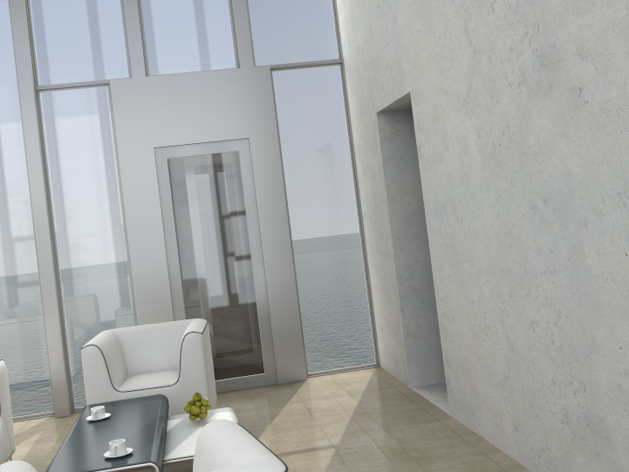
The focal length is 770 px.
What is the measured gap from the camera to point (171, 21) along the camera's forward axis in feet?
21.5

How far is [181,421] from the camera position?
4.54 m

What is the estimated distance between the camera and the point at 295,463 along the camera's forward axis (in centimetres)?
442

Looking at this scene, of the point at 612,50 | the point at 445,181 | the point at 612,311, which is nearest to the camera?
the point at 612,50

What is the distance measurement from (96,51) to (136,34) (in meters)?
0.38

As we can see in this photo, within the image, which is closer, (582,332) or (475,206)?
(582,332)

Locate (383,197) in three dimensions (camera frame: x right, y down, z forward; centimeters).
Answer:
(53, -30, 599)

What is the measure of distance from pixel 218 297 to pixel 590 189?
4.08 meters

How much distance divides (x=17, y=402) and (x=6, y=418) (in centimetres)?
158

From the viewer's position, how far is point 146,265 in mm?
6404

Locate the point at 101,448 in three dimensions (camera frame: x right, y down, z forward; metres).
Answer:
(-1.01, 1.01, 3.72)

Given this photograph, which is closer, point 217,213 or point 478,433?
point 478,433

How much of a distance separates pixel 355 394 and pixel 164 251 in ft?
6.43

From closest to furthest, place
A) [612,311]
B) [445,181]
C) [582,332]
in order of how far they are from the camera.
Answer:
[612,311] → [582,332] → [445,181]

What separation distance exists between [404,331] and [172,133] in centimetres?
251

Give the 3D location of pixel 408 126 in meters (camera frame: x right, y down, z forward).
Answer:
(0.72, -0.84, 5.92)

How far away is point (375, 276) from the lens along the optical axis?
6.57 metres

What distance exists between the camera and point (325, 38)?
676 cm

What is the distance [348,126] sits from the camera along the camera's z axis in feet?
22.3

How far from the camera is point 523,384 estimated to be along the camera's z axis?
151 inches

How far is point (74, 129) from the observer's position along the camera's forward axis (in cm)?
641

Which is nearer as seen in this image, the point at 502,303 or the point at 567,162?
the point at 567,162

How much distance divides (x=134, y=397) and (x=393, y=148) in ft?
8.55
